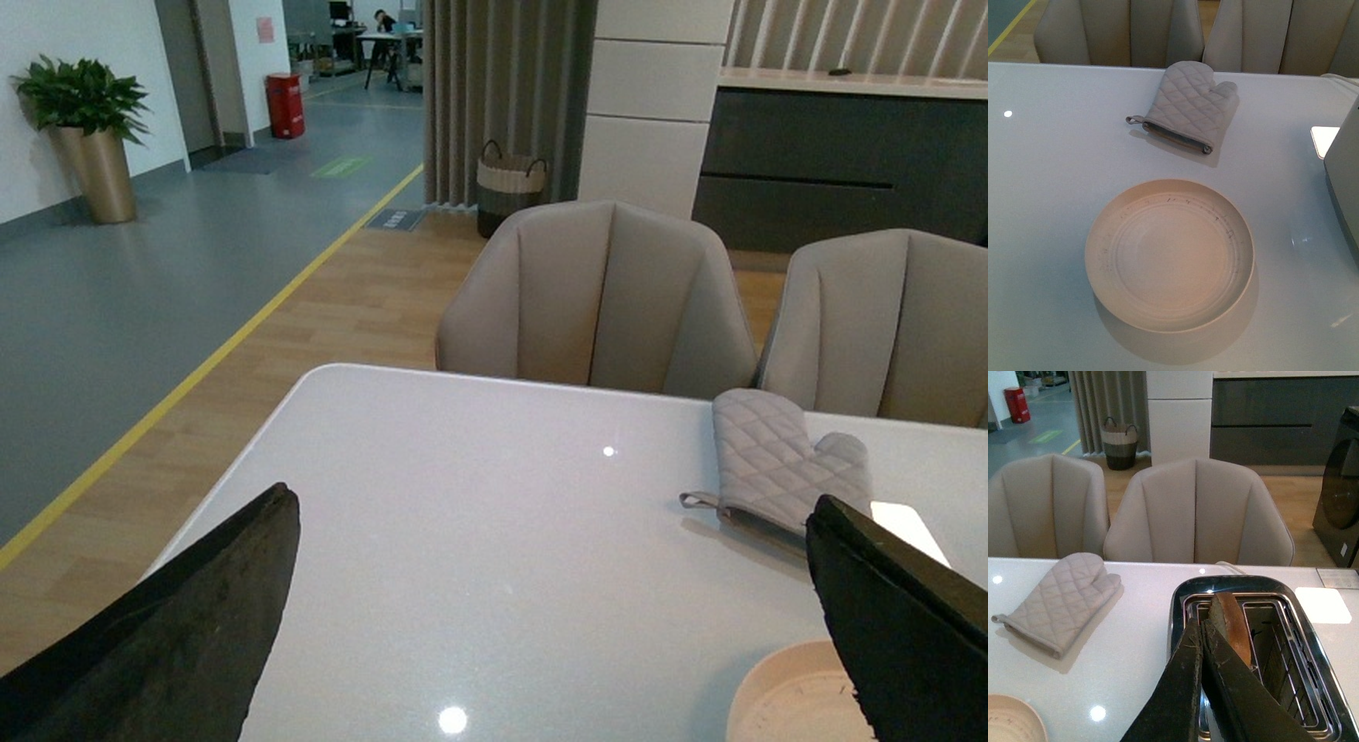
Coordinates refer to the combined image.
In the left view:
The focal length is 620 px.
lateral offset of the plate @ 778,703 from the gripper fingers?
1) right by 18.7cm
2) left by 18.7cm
1
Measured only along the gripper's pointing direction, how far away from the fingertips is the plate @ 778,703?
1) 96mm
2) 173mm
2
